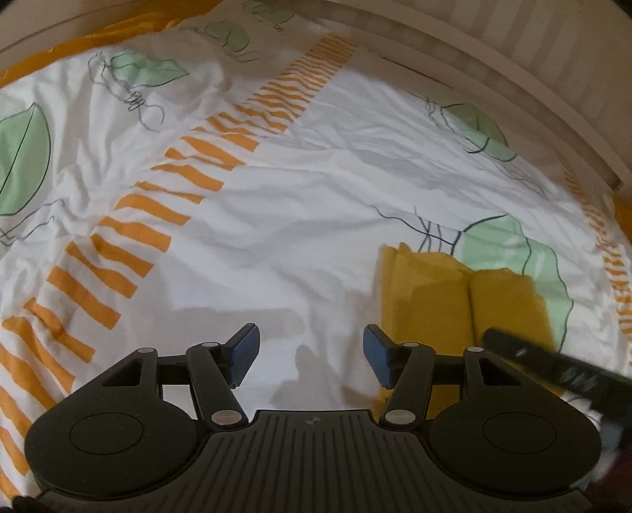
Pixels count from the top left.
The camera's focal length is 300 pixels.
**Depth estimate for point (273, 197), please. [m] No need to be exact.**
Maybe 0.28 m.

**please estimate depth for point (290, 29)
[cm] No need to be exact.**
It's roughly 57 cm from the lens.

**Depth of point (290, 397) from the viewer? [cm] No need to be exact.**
Depth: 18 cm.

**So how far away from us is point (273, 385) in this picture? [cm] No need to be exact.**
It's 18 cm away.

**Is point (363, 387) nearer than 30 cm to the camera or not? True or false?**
True.

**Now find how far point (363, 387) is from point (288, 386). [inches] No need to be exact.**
It's about 2 in.

